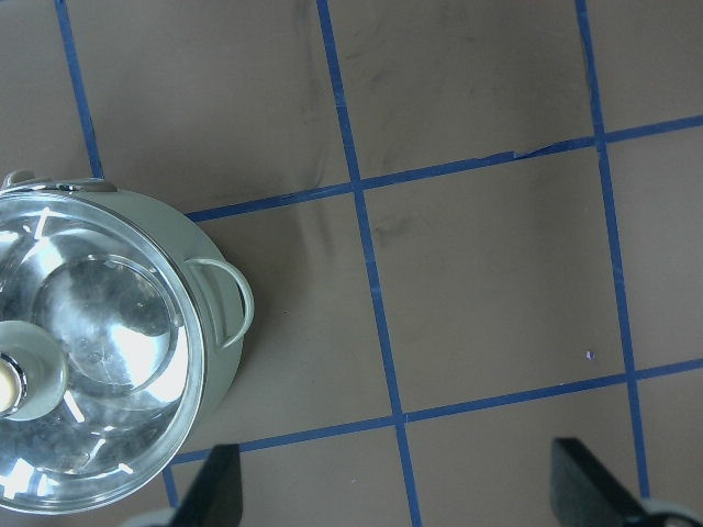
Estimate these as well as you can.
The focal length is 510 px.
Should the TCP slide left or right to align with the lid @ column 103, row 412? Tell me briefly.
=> It's left for the lid @ column 103, row 412.
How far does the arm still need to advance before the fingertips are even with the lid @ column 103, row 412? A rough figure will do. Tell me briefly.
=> Roughly 24 centimeters ahead of the tips.
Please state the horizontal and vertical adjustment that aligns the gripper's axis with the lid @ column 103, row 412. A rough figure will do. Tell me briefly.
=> Move 21 centimeters to the left and 8 centimeters down.
